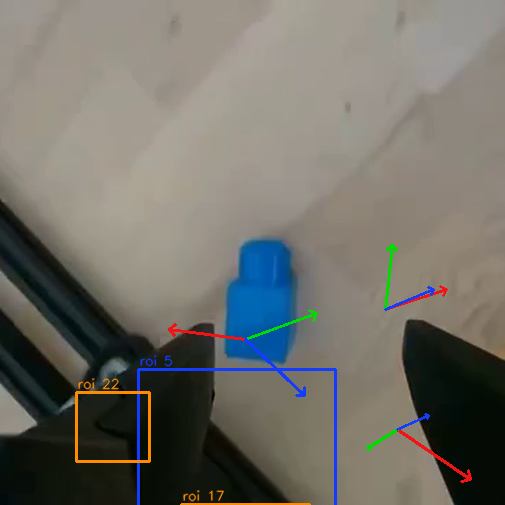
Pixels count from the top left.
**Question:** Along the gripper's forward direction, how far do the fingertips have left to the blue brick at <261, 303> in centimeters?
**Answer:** approximately 10.8 centimetres

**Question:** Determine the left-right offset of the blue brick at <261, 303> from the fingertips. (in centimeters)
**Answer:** left 1.2 centimetres

